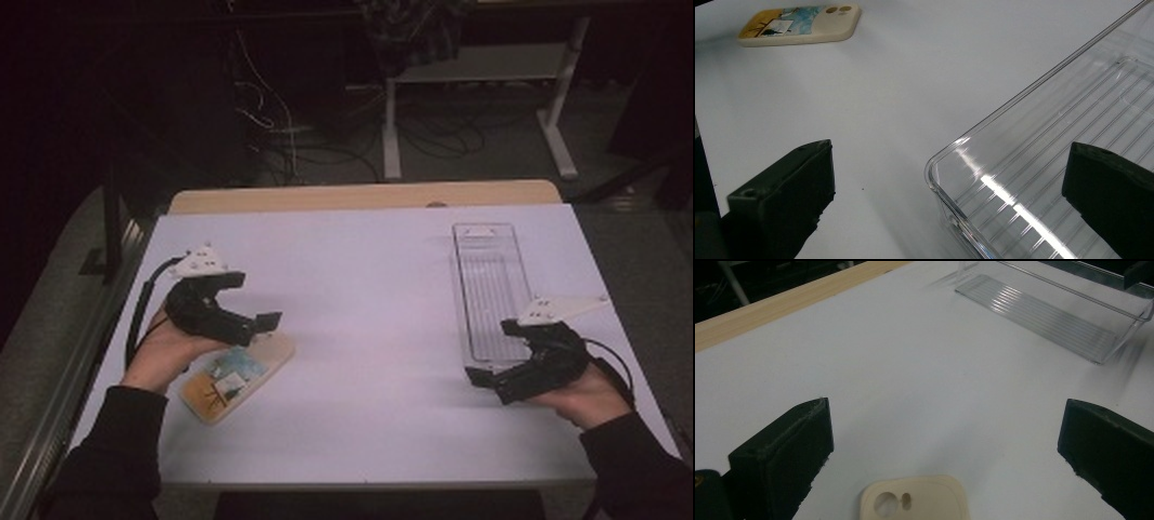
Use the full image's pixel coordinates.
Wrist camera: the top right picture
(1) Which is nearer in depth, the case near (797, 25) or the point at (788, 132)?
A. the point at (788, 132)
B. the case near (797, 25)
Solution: A
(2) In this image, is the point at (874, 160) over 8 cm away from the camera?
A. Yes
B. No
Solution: A
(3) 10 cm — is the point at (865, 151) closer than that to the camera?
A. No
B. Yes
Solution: A
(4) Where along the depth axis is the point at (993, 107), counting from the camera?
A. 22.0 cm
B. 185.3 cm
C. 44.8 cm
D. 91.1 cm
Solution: A
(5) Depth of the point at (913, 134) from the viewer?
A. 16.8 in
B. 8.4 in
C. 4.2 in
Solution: B
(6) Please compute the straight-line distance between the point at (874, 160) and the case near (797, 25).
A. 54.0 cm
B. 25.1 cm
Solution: B
